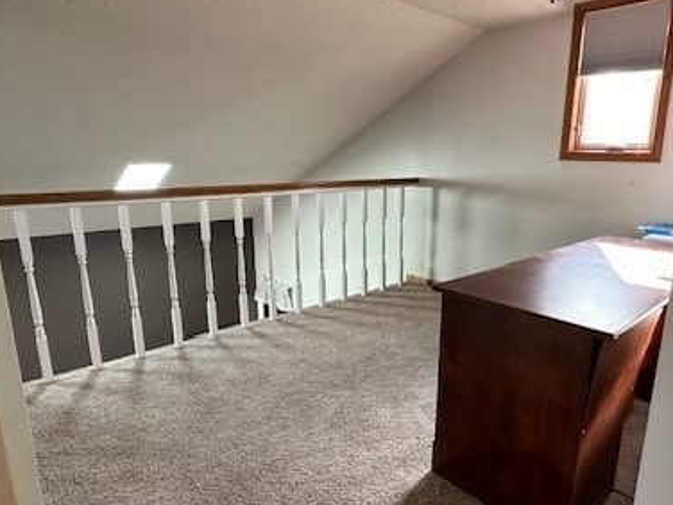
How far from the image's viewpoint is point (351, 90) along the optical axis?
3548 millimetres

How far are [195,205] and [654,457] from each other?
14.7 ft

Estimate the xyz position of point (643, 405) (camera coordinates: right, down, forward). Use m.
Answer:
(1.43, 0.71, 1.97)

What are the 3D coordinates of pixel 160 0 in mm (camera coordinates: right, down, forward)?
(-790, -1154, 2291)

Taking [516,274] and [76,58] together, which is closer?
[516,274]

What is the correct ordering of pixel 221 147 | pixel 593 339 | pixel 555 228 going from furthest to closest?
pixel 221 147, pixel 555 228, pixel 593 339

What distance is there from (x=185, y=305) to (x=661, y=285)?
5.18m

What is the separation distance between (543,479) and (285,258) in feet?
14.1

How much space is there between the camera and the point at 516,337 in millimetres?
1251

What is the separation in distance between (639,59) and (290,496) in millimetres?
2768

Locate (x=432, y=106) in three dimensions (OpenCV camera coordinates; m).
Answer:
(0.77, -1.13, 3.59)

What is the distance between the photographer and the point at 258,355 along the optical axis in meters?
2.55

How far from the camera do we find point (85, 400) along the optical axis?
215cm

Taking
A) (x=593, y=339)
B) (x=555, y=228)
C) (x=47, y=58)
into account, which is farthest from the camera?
(x=555, y=228)

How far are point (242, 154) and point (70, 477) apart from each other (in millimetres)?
2834

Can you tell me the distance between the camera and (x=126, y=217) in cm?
233

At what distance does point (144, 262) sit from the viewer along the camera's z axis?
532 cm

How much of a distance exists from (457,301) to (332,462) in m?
0.76

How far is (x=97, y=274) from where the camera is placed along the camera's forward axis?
5.09 metres

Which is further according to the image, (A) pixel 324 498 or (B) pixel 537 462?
(A) pixel 324 498

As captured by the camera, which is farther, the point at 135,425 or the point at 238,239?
the point at 238,239

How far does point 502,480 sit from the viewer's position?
1358 millimetres

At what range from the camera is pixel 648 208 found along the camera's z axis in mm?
2494
